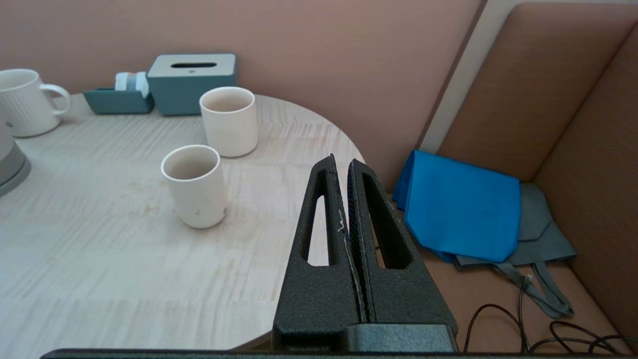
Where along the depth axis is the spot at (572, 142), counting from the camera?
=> 0.781 metres.
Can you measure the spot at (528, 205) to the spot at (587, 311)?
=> 0.270 metres.
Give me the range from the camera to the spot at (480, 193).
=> 0.818 metres.
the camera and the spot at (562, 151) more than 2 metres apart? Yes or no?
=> No.
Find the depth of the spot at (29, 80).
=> 0.602 metres.
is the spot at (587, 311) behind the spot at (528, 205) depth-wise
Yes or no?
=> No.
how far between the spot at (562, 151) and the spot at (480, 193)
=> 0.235 metres.
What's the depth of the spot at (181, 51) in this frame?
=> 0.714 metres.
